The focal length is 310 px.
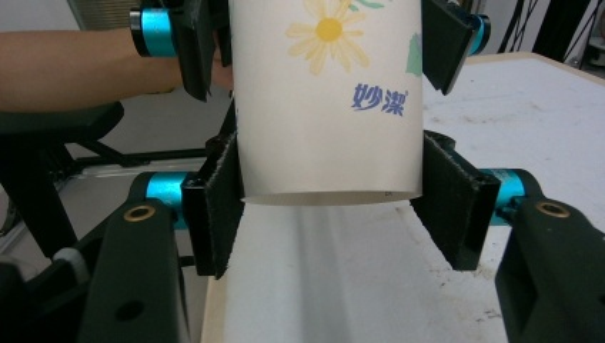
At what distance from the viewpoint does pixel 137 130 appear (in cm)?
168.3

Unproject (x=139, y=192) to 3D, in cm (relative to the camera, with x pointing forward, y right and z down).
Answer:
(7.7, -4.1, 0.5)

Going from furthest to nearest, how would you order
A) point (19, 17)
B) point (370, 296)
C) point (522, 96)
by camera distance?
point (19, 17)
point (522, 96)
point (370, 296)

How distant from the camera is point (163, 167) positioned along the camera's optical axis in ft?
4.646

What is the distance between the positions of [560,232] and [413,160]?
3.5 centimetres

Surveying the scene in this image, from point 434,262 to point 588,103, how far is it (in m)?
0.354

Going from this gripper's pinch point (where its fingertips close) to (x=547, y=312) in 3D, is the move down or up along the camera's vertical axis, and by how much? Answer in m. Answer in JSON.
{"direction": "down", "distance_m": 0.018}

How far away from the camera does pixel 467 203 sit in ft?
0.246

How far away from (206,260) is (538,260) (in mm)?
72

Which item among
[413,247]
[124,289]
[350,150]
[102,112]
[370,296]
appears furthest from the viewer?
[102,112]

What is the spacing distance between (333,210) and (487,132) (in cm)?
21.9

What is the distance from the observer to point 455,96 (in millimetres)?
437

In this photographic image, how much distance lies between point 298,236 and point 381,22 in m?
0.193

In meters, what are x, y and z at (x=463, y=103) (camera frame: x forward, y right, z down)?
(0.416, 0.217, -0.091)

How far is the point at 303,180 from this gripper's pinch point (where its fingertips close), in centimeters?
3.7

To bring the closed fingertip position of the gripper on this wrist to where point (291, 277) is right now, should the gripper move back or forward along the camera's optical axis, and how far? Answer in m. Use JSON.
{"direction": "forward", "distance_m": 0.103}

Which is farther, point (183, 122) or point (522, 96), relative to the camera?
point (183, 122)

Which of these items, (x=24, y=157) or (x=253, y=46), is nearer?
(x=253, y=46)

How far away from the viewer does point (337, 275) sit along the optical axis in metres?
0.215

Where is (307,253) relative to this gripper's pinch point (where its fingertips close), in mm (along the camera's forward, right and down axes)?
(120, -5, 55)

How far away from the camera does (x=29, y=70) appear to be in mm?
300

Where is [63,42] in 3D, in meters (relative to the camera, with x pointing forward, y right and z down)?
(0.300, -0.233, -0.126)

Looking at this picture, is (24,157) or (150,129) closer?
(24,157)

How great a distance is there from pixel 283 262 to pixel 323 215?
2.22 inches

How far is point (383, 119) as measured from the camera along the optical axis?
78mm

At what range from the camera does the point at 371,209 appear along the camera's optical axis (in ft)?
0.868

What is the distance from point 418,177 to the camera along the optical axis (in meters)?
0.089
